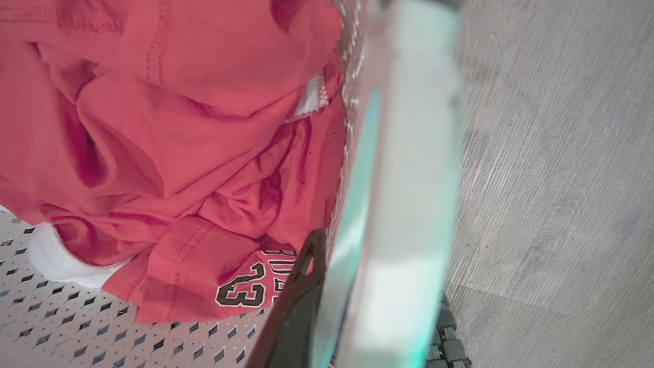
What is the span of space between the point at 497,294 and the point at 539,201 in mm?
149

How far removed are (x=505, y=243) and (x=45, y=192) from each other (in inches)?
19.56

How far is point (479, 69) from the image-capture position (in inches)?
14.33

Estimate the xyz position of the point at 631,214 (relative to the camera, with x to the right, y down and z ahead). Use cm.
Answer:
(42.4, 4.2, 37.5)

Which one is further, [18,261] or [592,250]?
[592,250]

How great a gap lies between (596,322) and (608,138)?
0.28 metres

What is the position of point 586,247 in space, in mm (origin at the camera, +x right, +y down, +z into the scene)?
(371, 90, 392)

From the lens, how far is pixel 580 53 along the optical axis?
0.34m

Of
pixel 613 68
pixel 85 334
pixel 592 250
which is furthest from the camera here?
pixel 592 250

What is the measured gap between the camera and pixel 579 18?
0.34 metres

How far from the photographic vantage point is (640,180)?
365mm

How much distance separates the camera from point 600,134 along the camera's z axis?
36.2cm

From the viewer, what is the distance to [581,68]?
34.8cm

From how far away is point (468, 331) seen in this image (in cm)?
43.2

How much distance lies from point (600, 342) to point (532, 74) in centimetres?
41.6

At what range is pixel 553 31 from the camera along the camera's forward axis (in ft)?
1.13

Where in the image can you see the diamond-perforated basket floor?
(48, 342)

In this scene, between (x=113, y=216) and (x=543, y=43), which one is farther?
(x=543, y=43)
